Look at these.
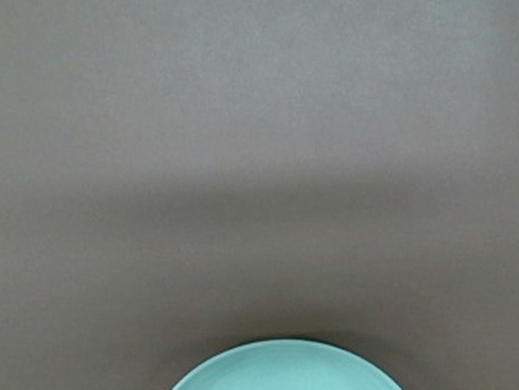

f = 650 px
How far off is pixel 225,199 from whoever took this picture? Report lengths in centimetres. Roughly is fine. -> 43
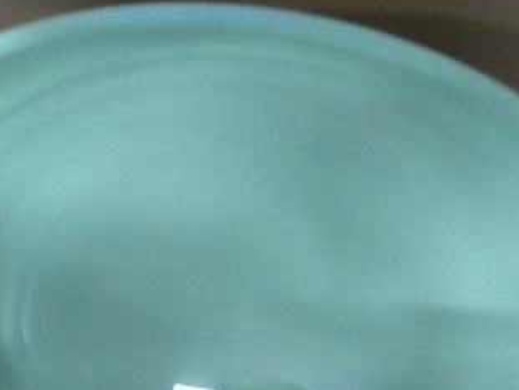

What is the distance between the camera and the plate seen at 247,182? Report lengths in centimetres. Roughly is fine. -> 14
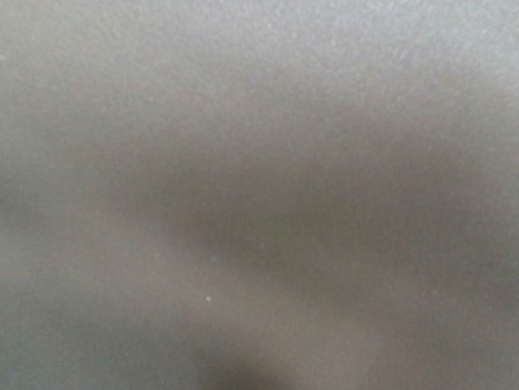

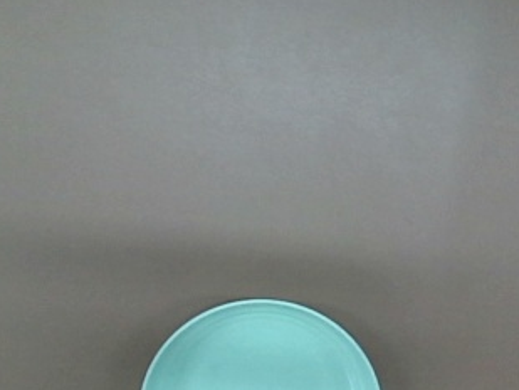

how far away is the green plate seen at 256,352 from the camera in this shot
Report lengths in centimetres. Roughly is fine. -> 53
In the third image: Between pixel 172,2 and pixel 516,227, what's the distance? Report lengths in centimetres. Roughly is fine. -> 8
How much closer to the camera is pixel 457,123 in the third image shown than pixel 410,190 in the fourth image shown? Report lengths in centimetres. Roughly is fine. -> 40
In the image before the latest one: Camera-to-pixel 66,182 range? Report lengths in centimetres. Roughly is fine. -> 14
